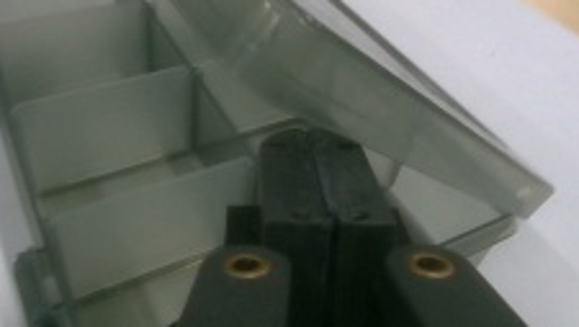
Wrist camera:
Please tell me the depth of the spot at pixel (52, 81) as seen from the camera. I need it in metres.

It's roughly 0.22 metres from the lens.

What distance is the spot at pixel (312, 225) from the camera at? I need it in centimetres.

Its depth is about 8 centimetres.

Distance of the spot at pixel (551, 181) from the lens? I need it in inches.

Estimated at 10 inches.

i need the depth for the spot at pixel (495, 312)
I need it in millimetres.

64 millimetres, roughly.

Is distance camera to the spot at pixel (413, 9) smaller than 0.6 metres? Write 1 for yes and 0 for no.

1

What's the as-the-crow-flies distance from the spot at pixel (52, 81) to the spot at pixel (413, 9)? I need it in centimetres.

Best guess: 21 centimetres.

